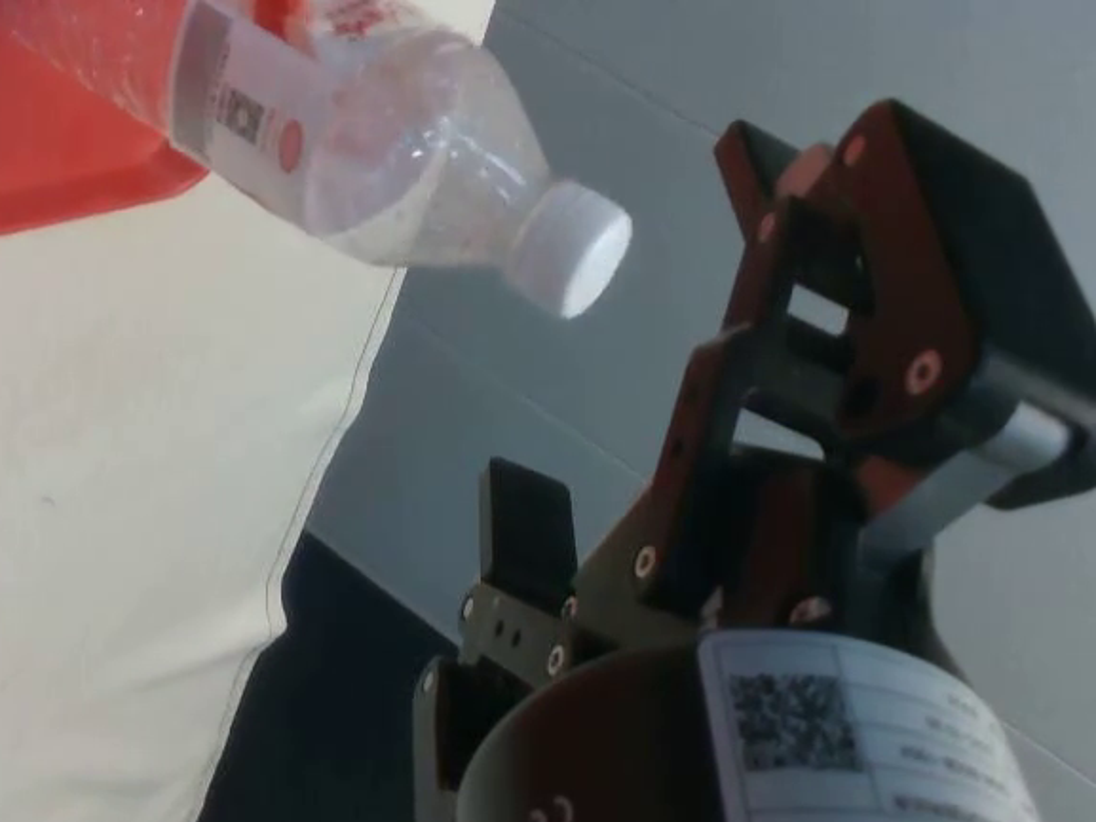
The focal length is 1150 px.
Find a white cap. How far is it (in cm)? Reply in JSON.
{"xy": [570, 247], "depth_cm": 28.7}
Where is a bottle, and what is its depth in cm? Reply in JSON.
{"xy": [359, 118], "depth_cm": 28.2}
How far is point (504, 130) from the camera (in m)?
0.286
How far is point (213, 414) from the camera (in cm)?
66.8
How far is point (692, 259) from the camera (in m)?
1.324
